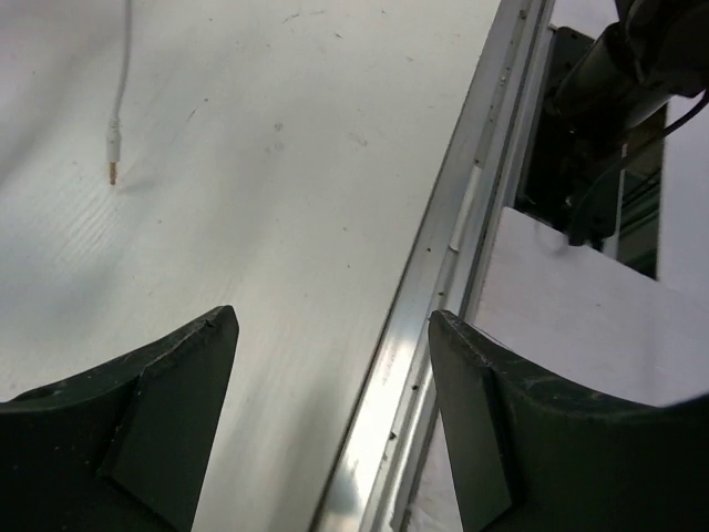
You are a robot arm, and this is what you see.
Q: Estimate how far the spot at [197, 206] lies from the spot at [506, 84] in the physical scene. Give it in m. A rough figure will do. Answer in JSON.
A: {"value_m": 0.25}
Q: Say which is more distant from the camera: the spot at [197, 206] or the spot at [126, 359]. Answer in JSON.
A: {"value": "spot at [197, 206]"}
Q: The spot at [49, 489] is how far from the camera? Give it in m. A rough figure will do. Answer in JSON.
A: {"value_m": 0.06}
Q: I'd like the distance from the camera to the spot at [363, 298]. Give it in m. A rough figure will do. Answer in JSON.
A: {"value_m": 0.24}
